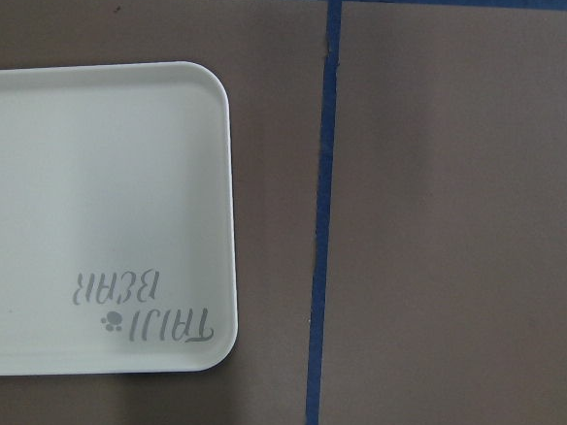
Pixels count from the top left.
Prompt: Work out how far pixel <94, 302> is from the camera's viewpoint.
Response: 13.3 in or so.

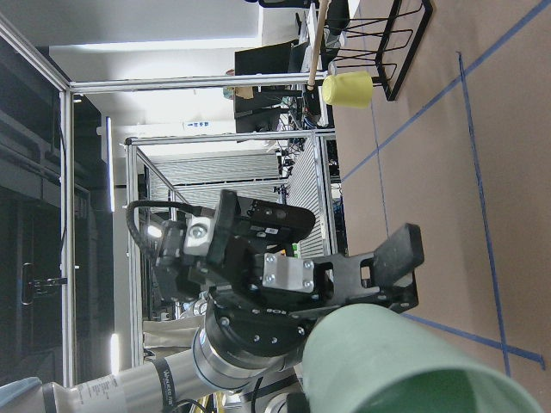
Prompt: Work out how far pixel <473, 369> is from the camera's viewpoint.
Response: 5.7 in or so.

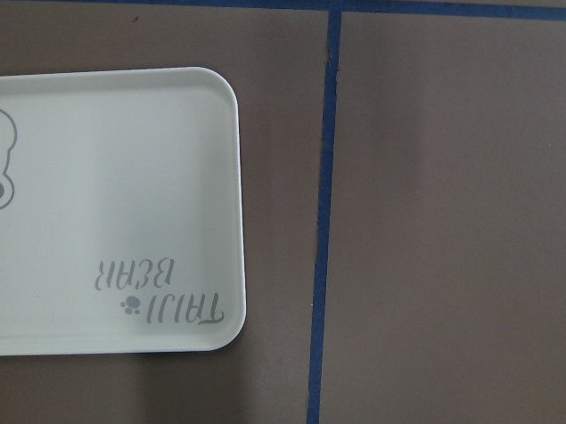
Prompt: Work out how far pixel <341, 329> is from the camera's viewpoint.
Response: 13.4 in or so.

